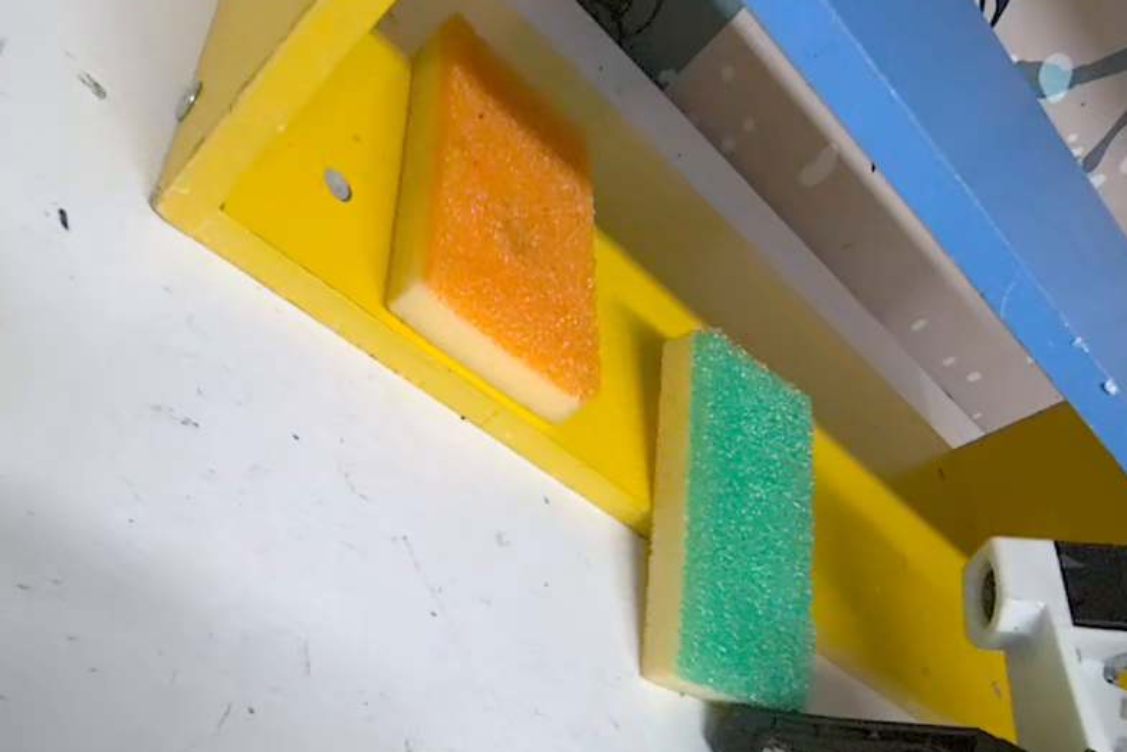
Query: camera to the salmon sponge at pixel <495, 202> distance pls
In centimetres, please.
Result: Somewhere near 29.8 centimetres.
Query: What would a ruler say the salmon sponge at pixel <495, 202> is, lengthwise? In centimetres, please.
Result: I'd guess 11.5 centimetres.
